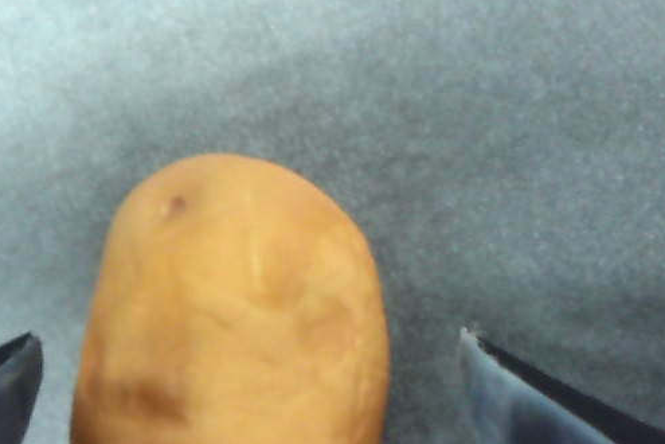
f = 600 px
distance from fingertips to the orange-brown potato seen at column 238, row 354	0.04m
